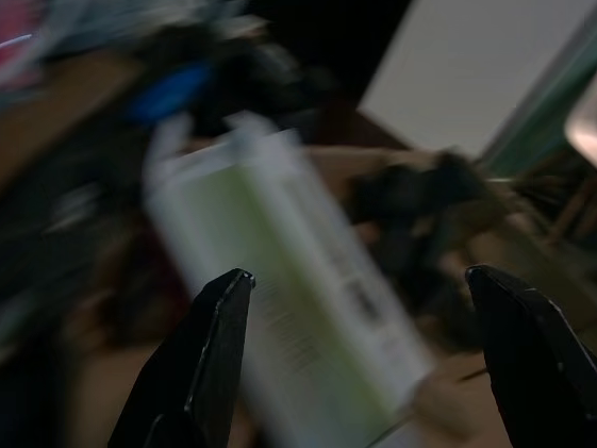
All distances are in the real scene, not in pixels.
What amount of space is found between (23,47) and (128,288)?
116 mm

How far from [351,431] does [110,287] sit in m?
0.113

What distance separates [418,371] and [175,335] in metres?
0.135

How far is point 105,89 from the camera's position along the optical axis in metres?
0.211

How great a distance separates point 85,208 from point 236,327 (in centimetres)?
11.7

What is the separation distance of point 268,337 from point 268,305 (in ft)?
0.042

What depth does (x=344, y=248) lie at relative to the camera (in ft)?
0.647

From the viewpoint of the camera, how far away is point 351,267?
0.194 metres

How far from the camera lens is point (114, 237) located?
18.6 centimetres

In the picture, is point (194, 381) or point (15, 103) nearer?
point (194, 381)

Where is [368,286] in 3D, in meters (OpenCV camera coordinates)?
(0.032, 0.028, 0.193)

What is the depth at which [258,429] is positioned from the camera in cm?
16.4

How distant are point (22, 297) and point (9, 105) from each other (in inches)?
3.40

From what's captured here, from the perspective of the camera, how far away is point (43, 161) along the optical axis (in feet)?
0.595

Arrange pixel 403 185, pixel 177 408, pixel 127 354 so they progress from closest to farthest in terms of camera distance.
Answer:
pixel 177 408 → pixel 127 354 → pixel 403 185

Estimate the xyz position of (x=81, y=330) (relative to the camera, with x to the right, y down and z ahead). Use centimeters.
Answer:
(-8.3, 4.1, 16.7)

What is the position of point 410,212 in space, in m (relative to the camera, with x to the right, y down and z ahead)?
(0.071, -0.008, 0.269)

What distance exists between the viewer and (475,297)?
103mm

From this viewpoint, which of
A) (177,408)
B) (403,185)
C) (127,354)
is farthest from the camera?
(403,185)

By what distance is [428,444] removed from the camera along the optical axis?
199 mm

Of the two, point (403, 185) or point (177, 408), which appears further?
point (403, 185)

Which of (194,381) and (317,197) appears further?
(317,197)

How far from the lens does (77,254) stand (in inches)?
6.88
